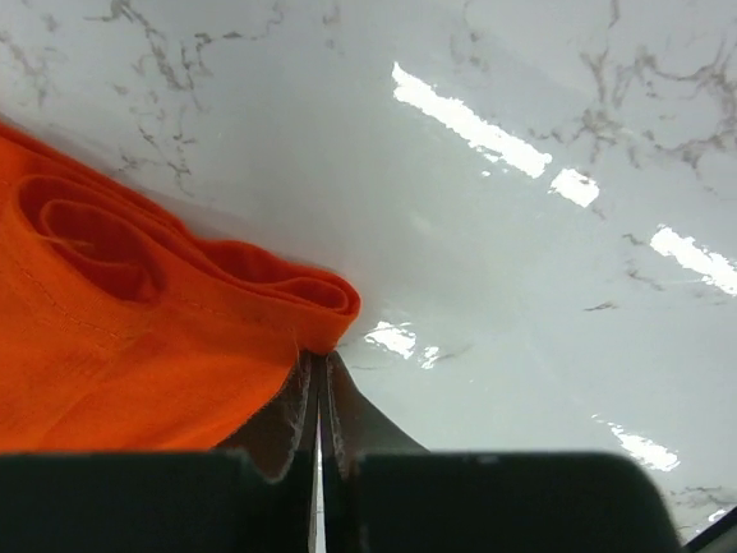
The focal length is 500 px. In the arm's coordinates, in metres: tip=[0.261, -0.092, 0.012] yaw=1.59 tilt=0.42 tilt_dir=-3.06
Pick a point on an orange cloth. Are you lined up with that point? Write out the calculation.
Orange cloth: at (86, 326)
Where the gripper would land: (319, 355)
Gap right in the picture ≈ -0.064 m
Gap up in the picture ≈ 0.017 m
Picture right, in the arm's axes = (cos(yaw), sin(yaw)) = (cos(1.59), sin(1.59)) = (-0.019, 1.000)
Picture up, in the arm's axes = (-sin(yaw), cos(yaw)) = (-1.000, -0.019)
Move = gap right × picture right + gap up × picture up = -0.064 × (-0.019, 1.000) + 0.017 × (-1.000, -0.019) = (-0.016, -0.064) m
Target = tip + move = (0.261, -0.092) + (-0.016, -0.064) = (0.245, -0.156) m
Distance to move = √((-0.016)² + (-0.064)²) = 0.066 m
Lined up (within 0.02 m)? 0.066 ≥ 0.02, so no
